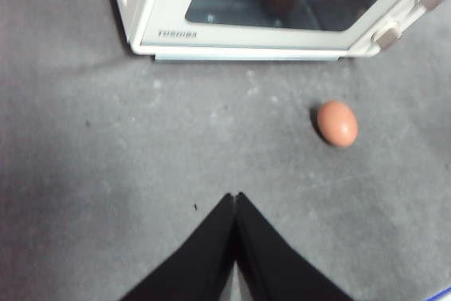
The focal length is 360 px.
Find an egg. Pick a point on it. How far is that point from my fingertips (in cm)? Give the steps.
Where the fingertips would meet: at (238, 202), depth ~ 12.3 cm
Egg: at (336, 120), depth ~ 43.1 cm
Forward = object depth - fingertip depth = 43.1 - 12.3 = 30.8 cm
Right of the fingertips ~ 11.9 cm
Down from the fingertips ~ -2.3 cm
Distance = sqrt(forward**2 + right**2 + down**2) = sqrt(30.8**2 + 11.9**2 + (-2.3)**2) = 33.1 cm
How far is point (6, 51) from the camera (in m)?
0.332
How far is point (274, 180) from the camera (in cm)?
38.7
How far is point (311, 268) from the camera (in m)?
0.075
